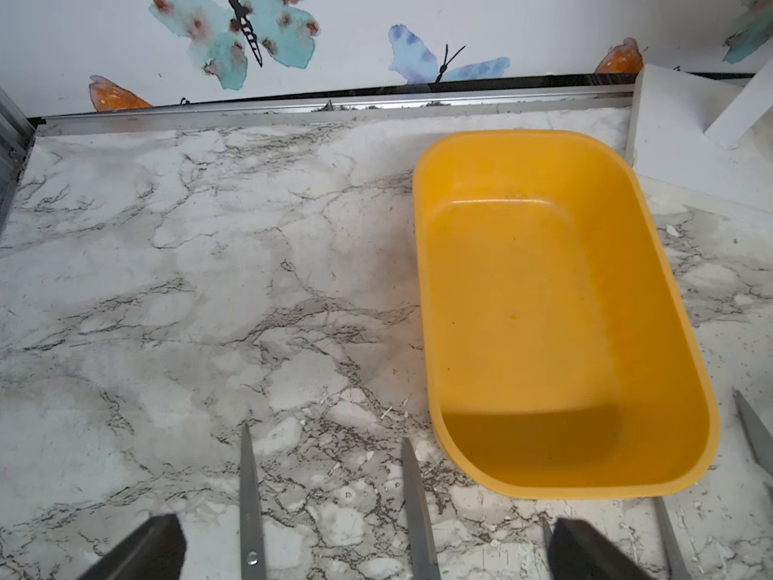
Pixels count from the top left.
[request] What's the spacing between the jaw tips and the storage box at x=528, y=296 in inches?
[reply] approx 10.6 inches
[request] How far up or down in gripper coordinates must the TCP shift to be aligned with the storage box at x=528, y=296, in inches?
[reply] down 1.8 inches
